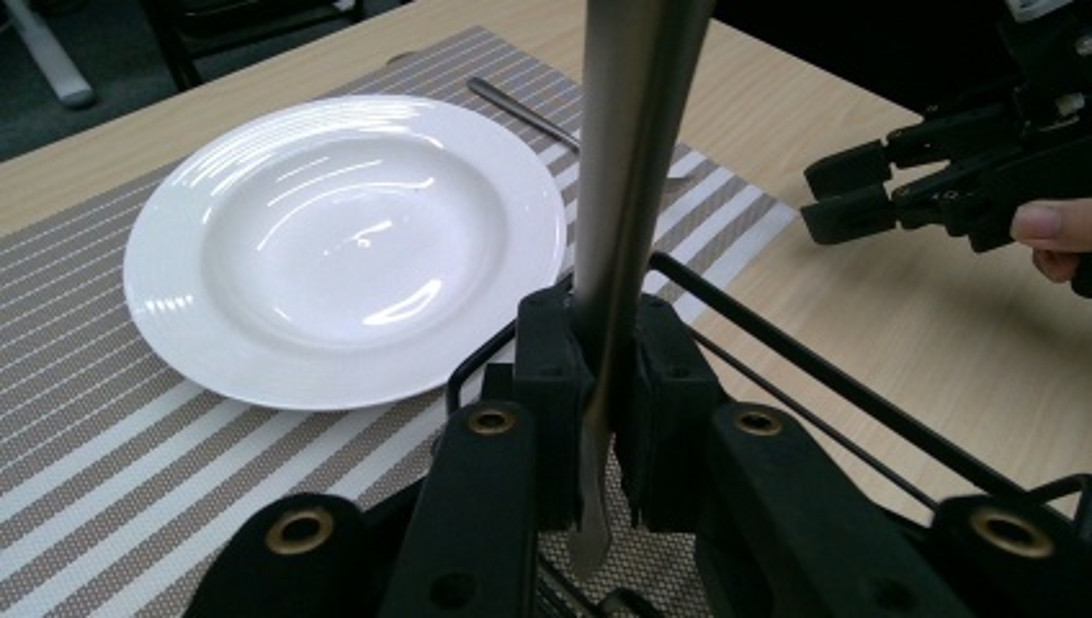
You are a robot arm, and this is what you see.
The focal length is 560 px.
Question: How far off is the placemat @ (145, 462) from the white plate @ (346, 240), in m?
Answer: 0.139 meters

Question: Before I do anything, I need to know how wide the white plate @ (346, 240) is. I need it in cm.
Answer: 20.5 centimeters

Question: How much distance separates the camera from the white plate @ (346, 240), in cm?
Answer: 30.7 centimeters

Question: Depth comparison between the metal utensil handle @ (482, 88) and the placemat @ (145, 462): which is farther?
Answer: the metal utensil handle

